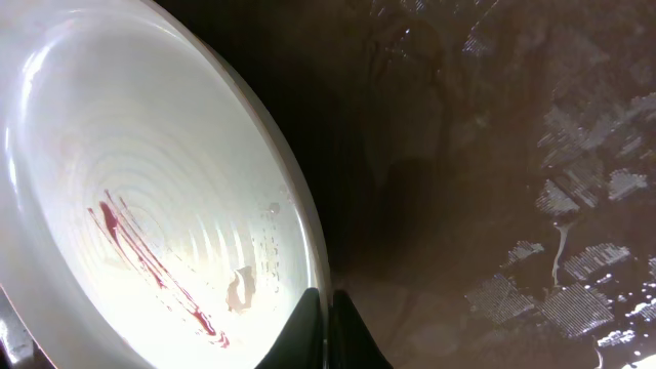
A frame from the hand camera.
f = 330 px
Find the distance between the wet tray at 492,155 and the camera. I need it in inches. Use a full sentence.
The camera is separated from the wet tray at 492,155 by 3.5 inches.
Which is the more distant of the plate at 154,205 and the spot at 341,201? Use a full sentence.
Ranking the plate at 154,205 and the spot at 341,201 by depth, the farther comes out as the plate at 154,205.
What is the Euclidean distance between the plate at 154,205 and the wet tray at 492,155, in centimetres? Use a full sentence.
The distance of the plate at 154,205 from the wet tray at 492,155 is about 13.2 centimetres.
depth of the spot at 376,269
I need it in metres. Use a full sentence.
The spot at 376,269 lies at roughly 0.110 metres from the camera.
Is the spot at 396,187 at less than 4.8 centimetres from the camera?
no
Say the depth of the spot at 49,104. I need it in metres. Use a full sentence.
The spot at 49,104 lies at roughly 0.153 metres from the camera.
